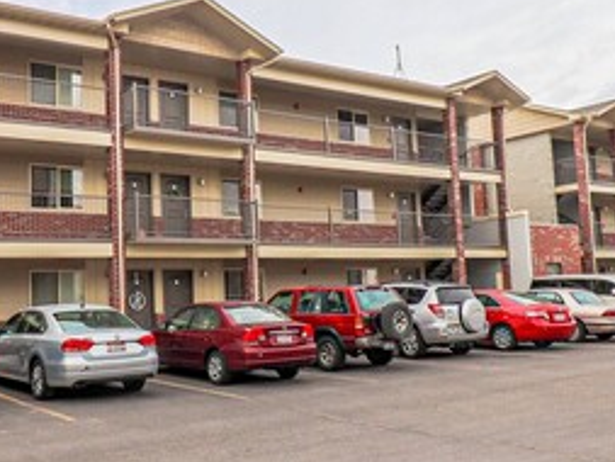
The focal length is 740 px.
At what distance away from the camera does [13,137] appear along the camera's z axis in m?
18.1

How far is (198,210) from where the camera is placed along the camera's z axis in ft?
75.3

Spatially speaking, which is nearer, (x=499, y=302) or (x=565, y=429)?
(x=565, y=429)

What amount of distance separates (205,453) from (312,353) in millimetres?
6169

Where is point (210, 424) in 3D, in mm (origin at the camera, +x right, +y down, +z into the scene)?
(-1284, 2514, 9551)

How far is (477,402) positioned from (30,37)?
1451 cm

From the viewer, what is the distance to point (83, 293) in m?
20.6

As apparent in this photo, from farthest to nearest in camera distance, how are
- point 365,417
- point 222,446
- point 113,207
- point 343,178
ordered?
point 343,178
point 113,207
point 365,417
point 222,446

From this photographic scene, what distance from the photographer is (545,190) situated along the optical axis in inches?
1375

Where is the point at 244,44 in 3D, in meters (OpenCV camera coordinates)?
(-1.99, -5.67, 22.66)

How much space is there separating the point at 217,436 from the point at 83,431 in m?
1.79

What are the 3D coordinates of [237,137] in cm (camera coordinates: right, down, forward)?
(-216, -279, 2212)

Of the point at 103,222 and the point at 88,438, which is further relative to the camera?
the point at 103,222

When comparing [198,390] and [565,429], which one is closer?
[565,429]

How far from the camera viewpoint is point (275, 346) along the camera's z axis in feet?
44.0

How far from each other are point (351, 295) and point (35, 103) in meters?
10.7

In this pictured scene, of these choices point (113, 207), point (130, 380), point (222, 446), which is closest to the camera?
point (222, 446)

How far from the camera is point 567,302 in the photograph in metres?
21.3

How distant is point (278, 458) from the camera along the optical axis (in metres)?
7.57

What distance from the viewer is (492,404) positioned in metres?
10.8

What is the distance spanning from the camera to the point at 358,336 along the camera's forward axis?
1525cm

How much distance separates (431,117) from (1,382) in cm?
2054

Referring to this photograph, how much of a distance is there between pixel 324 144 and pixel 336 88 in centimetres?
211
